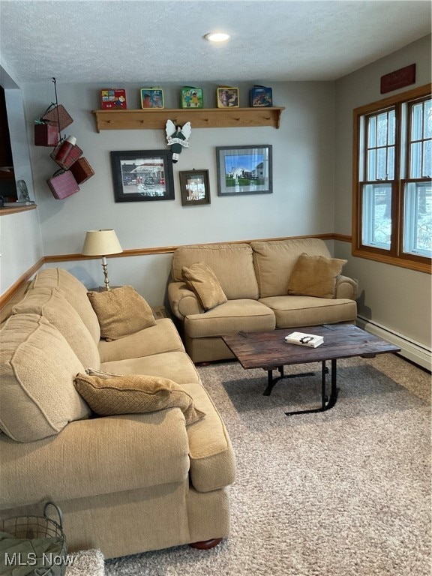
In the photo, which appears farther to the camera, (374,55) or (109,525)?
(374,55)

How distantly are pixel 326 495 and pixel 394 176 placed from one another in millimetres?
2753

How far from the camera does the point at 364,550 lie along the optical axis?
1.84m

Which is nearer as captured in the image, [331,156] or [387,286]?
[387,286]

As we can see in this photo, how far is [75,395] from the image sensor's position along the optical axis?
1716mm

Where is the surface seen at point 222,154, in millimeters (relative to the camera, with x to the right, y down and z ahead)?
(63, -1319, 4488)

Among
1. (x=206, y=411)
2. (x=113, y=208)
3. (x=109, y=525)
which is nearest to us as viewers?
(x=109, y=525)

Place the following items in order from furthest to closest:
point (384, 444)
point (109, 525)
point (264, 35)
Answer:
1. point (264, 35)
2. point (384, 444)
3. point (109, 525)

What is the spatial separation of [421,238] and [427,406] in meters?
1.41

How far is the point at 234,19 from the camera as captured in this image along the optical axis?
8.90 feet

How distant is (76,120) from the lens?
13.6ft

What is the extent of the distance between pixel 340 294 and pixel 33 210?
111 inches

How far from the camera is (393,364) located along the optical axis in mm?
3660

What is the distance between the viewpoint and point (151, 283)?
4.57 m

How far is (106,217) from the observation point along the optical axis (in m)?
4.37

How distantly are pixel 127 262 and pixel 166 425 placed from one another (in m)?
2.98

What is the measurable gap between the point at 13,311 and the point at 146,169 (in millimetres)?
2543

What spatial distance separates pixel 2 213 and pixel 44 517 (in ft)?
5.53

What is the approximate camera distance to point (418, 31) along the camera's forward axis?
3.14 m

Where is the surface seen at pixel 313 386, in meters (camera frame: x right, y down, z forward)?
(0.71, 0.72, 3.31)

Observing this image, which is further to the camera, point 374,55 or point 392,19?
point 374,55

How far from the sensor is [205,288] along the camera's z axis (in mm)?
3867

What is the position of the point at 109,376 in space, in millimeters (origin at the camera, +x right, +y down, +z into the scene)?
(-443, 368, 1876)
